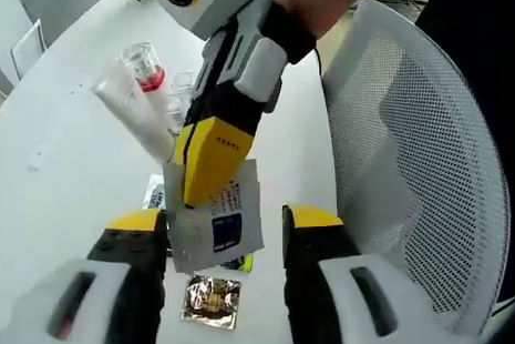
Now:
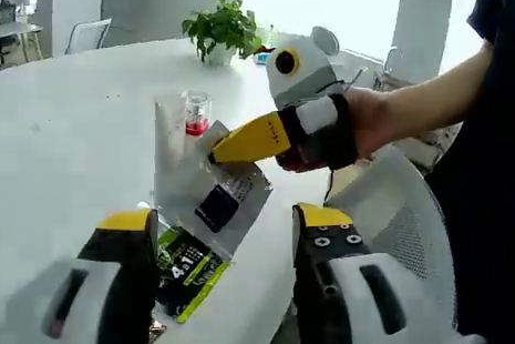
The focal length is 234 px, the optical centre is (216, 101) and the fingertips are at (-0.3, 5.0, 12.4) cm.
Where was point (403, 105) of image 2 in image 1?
out of view
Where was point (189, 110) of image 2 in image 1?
[136, 68]
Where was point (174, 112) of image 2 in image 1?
[120, 83]
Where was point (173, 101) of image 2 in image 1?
[114, 74]
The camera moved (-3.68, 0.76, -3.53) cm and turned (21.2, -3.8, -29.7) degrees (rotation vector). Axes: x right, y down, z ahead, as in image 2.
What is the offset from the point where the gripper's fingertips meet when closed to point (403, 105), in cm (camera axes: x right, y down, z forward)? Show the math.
Same point in image 1: out of view, so can't triangulate
Depth by eye ≈ 19.3 cm
Right of the camera ≈ 20.2 cm
Down from the camera ≈ 0.5 cm
From the fingertips = (right, down, depth) − fingertips = (20.2, 0.5, 19.3) − (-0.3, 5.0, 12.4) = (20.5, -4.5, 6.9) cm
Between the fingers? no
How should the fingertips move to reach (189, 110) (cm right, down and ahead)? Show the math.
Same point in image 1: (136, 68)
Lens distortion: too large to triangulate
Depth by eye ≈ 30.8 cm
Right of the camera = (x − centre x) × depth ÷ focal length = (189 − 216) × 30.8 ÷ 234 = -3.6 cm
Down from the camera = (y − centre y) × depth ÷ focal length = (110 − 101) × 30.8 ÷ 234 = 1.2 cm
From the fingertips = (right, down, depth) − fingertips = (-3.6, 1.2, 30.8) − (-0.3, 5.0, 12.4) = (-3.3, -3.8, 18.4) cm
Between the fingers? no
